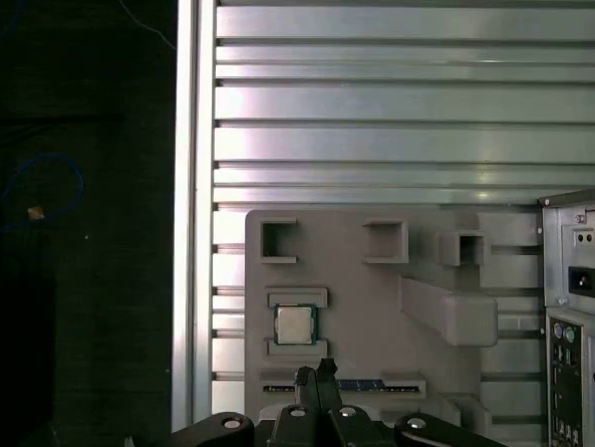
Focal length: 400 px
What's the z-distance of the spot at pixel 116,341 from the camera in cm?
approximately 122.0 cm
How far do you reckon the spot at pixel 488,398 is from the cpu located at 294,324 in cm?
approximately 19.9 cm
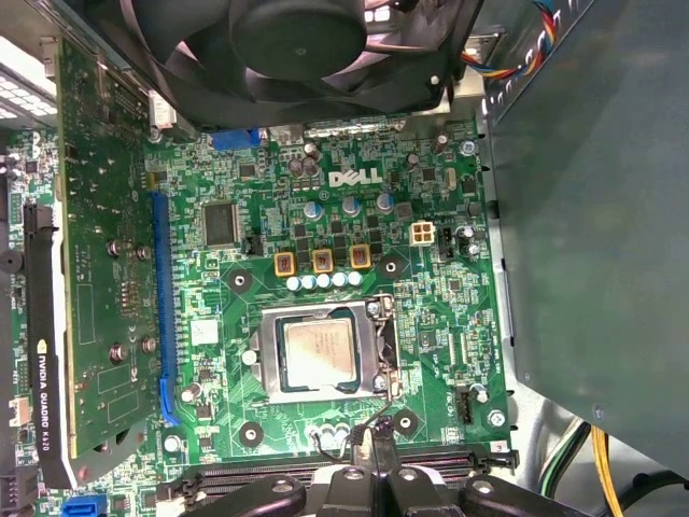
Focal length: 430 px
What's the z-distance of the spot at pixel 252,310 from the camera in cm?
approximately 21.2 cm
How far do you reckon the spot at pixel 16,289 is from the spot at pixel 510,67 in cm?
approximately 25.6 cm
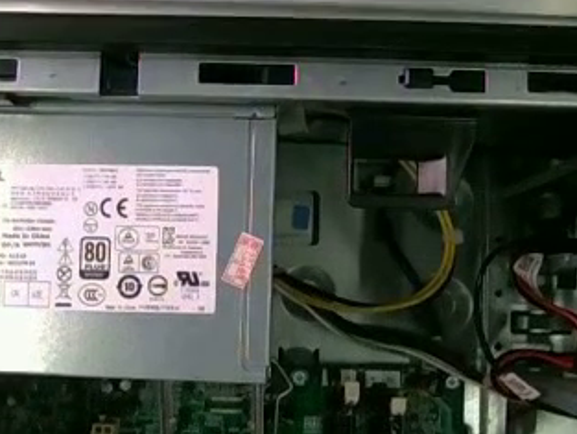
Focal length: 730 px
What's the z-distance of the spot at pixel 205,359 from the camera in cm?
approximately 20.8 cm
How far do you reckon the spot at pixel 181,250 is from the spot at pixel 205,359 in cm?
approximately 3.2 cm
